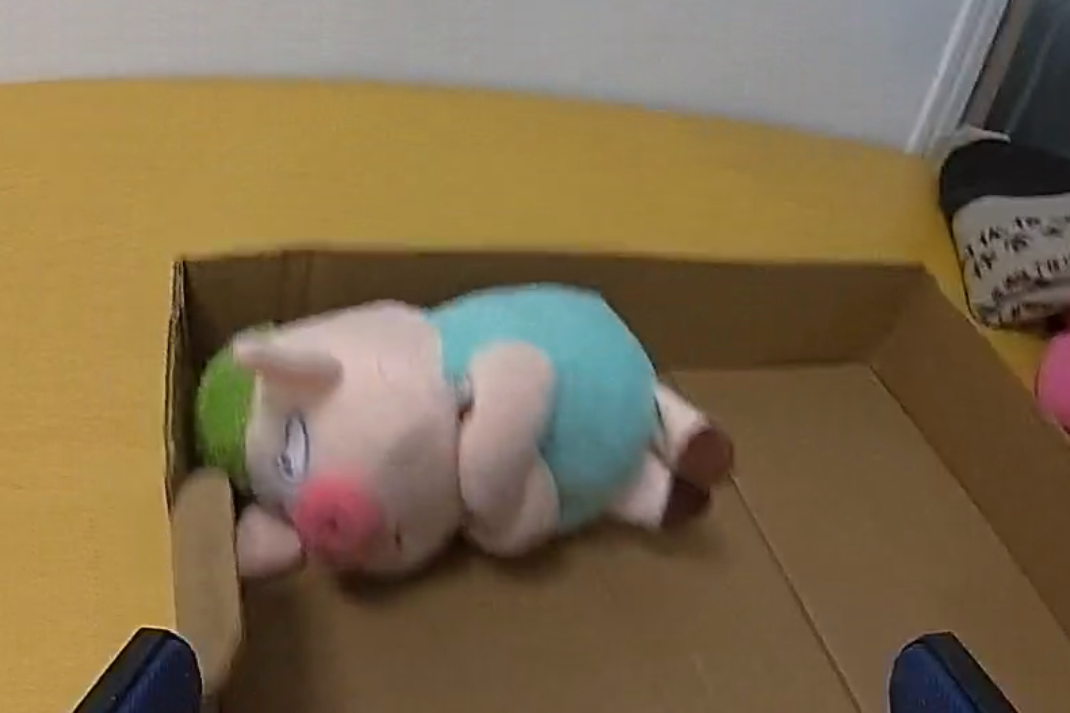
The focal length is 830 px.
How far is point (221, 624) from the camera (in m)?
0.217
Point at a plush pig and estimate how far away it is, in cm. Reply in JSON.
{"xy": [373, 433], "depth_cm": 27.7}
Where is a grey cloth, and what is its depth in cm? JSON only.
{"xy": [1066, 250], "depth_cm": 63.2}
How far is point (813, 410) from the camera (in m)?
0.498
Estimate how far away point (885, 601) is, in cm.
38.6
